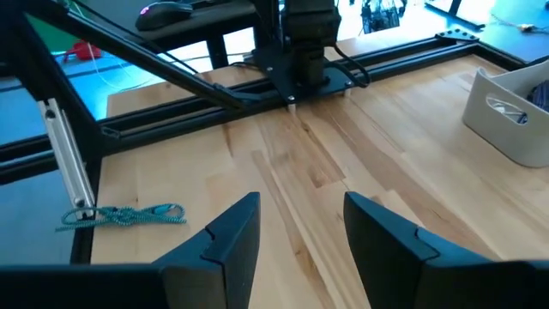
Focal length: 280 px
### What is the true 3D distance from the surface at [401, 193] to the surface at [256, 69]? A rough figure will do.
15 in or so.

### What is the true 3D distance from the surface at [289, 221] to the surface at [104, 226]? A rough figure will do.
9 in or so.

### What is the true 3D distance from the surface at [396, 155] to the surface at [59, 218]? A rough figure will do.
18 in or so.

### The surface at [401, 193] — depth? A rough figure will do.
That's 13 in.

### Please tell me the depth of the surface at [104, 226] as seen from the camera. A rough figure will do.
13 in or so.

### Relative to the surface at [396, 155], how far back does the surface at [256, 69] sit? A rough figure will do.
7 in.

### Nearer to camera: the surface at [29, 160], or the surface at [289, 221]?
It's the surface at [289, 221].

### Quick one: depth of the surface at [59, 218]? A rough figure will do.
Approximately 14 in.

